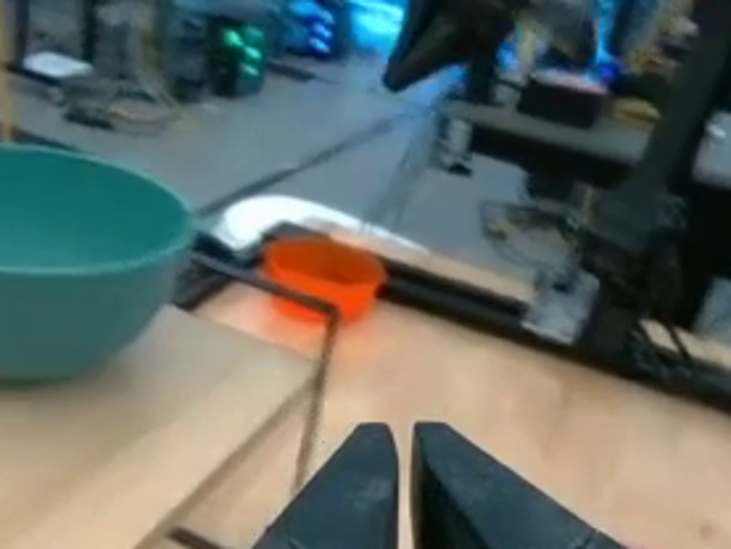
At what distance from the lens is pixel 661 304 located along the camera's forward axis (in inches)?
35.27

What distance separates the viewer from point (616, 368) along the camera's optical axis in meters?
0.855

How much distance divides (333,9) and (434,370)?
5.257m

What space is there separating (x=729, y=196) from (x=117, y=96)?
392.6cm

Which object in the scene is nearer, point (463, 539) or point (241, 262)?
point (463, 539)

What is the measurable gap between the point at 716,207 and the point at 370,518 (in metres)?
1.169

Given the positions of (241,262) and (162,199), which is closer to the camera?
(162,199)

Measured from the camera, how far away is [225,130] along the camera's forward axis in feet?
14.739

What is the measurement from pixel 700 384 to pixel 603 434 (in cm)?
15.5

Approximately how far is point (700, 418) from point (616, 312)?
128 mm

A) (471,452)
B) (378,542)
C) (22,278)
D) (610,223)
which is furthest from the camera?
(610,223)

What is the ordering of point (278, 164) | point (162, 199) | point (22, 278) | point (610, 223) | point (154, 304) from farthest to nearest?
point (278, 164) → point (610, 223) → point (162, 199) → point (154, 304) → point (22, 278)

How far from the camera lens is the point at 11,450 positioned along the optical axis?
320 millimetres

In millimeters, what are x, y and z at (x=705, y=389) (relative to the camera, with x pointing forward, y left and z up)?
(833, -329, -112)

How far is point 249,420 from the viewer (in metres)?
0.378

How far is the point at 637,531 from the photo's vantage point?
61.5cm

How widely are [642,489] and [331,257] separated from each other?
0.380 m

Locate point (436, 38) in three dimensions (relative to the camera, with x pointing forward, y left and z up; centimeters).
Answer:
(55.3, -4.5, 14.9)

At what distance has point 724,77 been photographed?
0.766 m

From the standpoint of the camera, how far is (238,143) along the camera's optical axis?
4281mm

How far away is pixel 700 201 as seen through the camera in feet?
3.758

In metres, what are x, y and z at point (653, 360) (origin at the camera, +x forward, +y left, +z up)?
(0.867, -0.289, -0.087)

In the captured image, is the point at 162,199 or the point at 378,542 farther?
the point at 162,199
